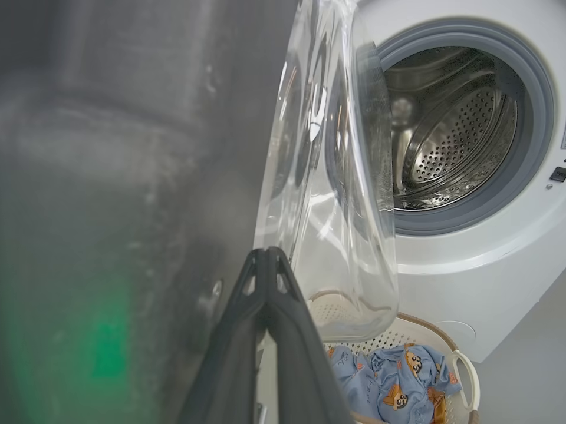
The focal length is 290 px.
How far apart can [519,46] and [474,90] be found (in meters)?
0.32

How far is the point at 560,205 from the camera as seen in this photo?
0.44m

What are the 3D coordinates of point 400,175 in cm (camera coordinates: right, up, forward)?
(30.1, 9.5, 76.2)

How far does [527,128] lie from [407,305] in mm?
363

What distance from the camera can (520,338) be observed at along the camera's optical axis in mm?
718

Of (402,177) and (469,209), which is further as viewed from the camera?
(402,177)

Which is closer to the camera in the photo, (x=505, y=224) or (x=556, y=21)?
(x=556, y=21)

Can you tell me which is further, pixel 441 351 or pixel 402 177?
pixel 402 177

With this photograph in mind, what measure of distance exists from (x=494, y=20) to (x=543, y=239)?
0.34 metres

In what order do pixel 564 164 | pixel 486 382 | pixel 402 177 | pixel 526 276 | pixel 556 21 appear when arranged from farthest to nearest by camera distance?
pixel 402 177, pixel 486 382, pixel 526 276, pixel 564 164, pixel 556 21

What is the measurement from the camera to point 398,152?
0.74 m

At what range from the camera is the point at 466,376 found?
47.4 centimetres

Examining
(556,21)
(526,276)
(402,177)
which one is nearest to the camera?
(556,21)

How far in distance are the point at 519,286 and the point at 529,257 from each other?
0.208 feet

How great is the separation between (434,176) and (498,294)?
321mm

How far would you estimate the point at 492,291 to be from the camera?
0.53m

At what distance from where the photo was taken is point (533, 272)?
49.5 centimetres

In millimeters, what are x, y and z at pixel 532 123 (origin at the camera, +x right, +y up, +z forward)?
(341, 120, 396)

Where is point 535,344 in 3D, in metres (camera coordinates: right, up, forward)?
(0.606, -0.320, 0.706)

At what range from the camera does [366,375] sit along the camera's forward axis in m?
0.49

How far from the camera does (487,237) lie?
1.640 ft

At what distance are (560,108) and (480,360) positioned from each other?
51.9 centimetres

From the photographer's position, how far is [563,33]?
1.102ft
